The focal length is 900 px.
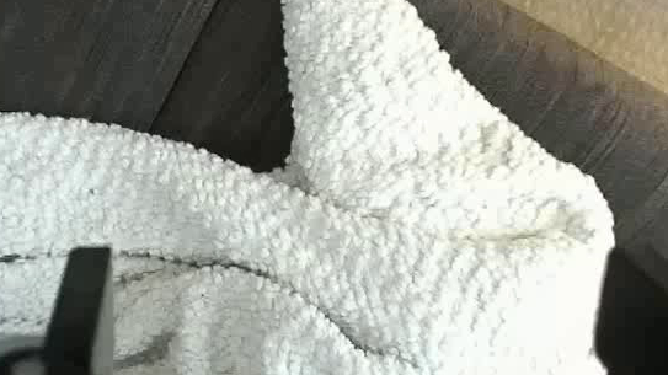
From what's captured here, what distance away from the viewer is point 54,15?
0.841 m

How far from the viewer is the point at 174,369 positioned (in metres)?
0.837

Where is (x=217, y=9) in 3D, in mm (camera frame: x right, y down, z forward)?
(-113, -172, 860)

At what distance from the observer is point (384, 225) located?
0.796 metres

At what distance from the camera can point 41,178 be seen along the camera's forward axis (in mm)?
849

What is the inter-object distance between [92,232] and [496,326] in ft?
1.256

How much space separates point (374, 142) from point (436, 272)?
4.92 inches

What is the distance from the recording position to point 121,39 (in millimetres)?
851

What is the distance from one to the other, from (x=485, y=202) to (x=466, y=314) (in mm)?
100

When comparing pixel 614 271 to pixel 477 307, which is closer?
pixel 614 271

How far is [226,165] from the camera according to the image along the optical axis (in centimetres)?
84.2

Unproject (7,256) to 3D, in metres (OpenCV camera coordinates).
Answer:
(-0.327, 0.070, 0.871)

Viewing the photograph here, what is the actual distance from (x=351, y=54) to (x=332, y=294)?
208 mm

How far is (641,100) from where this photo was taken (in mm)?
905

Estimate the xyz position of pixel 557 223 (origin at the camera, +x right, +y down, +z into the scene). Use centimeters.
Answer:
(18.7, 3.1, 81.5)

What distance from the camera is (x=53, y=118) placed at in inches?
34.05

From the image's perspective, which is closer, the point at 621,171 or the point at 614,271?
the point at 614,271

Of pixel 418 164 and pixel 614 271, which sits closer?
pixel 614 271

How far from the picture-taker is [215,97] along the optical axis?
2.896 feet

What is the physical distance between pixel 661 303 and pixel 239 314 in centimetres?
66.6

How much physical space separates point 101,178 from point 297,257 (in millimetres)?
212
